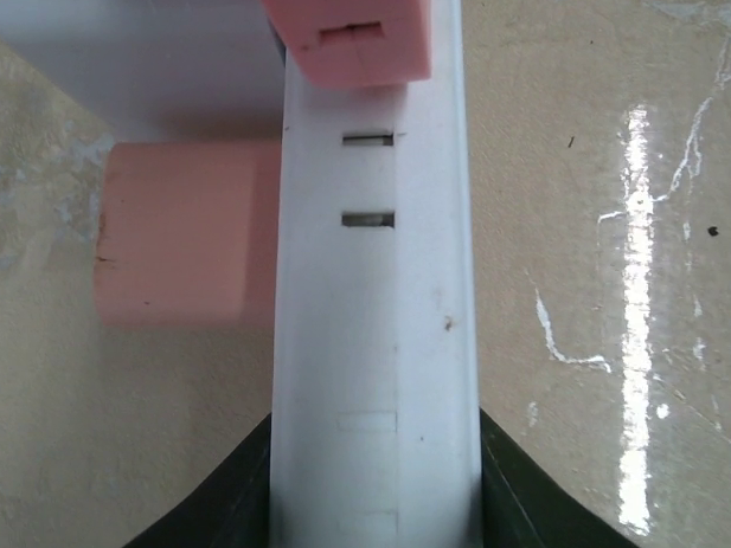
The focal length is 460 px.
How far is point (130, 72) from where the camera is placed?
9.8cm

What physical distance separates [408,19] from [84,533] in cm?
17.2

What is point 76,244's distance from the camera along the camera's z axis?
0.164 metres

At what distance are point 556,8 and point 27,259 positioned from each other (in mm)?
208

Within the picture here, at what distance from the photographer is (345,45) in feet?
0.216

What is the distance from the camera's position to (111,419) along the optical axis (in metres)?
0.152

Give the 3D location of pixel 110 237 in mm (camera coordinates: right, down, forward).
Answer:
(-53, -8, 97)

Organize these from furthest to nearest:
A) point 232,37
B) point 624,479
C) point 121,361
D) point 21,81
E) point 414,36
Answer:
point 21,81 > point 121,361 > point 624,479 > point 232,37 > point 414,36

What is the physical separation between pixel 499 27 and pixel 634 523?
164 mm

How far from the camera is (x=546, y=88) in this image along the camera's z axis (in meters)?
0.156

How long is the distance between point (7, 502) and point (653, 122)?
0.245 m

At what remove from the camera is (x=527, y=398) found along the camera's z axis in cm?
13.9

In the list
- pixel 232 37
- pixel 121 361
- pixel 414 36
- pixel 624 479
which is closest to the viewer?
pixel 414 36

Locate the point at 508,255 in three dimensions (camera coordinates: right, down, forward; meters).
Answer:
(0.046, -0.006, 0.147)

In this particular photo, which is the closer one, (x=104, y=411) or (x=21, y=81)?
(x=104, y=411)

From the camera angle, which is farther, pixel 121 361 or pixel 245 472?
pixel 121 361

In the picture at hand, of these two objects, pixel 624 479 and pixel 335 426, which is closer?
pixel 335 426

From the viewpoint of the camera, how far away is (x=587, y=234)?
146 mm

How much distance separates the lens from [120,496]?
14.7cm

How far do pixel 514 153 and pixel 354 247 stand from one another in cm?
9.8

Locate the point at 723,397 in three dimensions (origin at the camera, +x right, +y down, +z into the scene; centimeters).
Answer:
(10.5, 3.6, 13.3)

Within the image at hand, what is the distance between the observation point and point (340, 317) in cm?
7.6

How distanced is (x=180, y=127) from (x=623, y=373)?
14.4 cm
